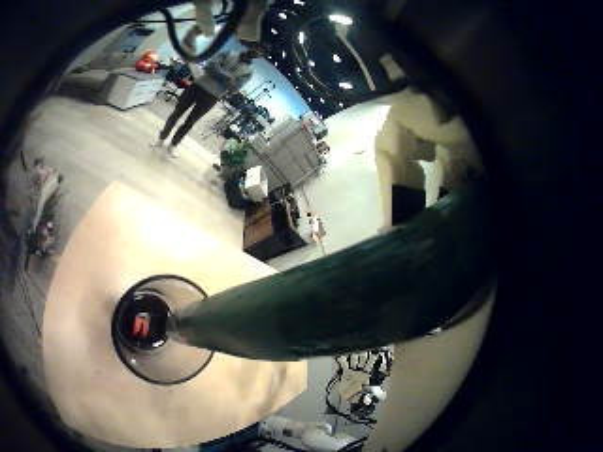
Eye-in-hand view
The picture puts point <121, 270> at a depth of 26.9 cm.
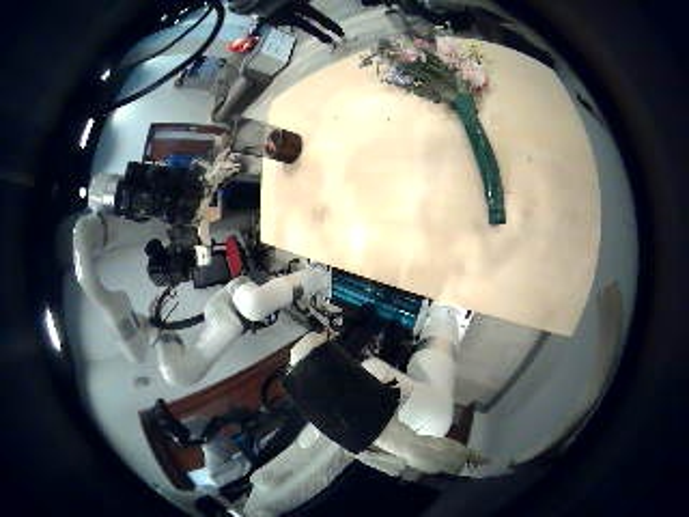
The picture puts point <321, 186> at a depth of 49.0 cm.
